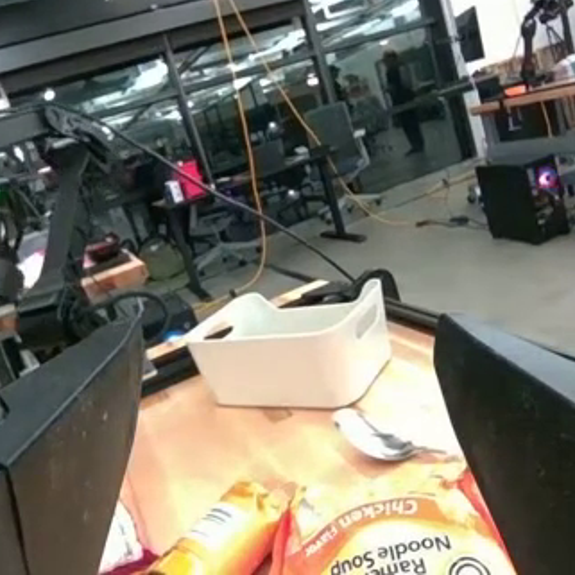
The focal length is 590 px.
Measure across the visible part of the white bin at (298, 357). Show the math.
True span ≈ 20.1 cm
Opposite edges: (195, 362), (387, 340)
Apparent span = √((387 - 195)² + (362 - 340)²) = 193 px
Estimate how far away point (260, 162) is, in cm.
474.4
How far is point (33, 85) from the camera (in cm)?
420.6
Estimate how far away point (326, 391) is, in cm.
54.7
